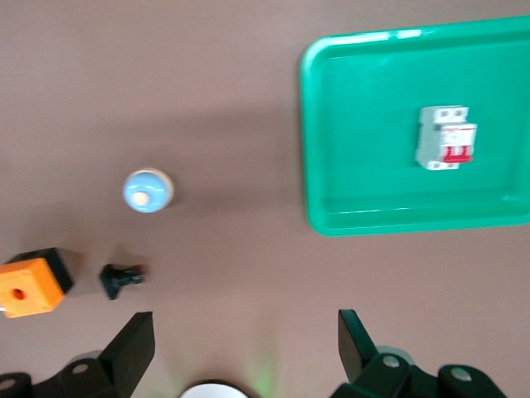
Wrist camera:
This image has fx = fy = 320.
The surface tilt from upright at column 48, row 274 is 5°.
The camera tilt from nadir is 22°.
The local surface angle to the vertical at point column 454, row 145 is 85°.
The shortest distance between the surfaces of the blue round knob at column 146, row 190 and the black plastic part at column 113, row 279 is 12.0 cm.
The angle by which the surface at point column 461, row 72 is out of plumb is 90°.
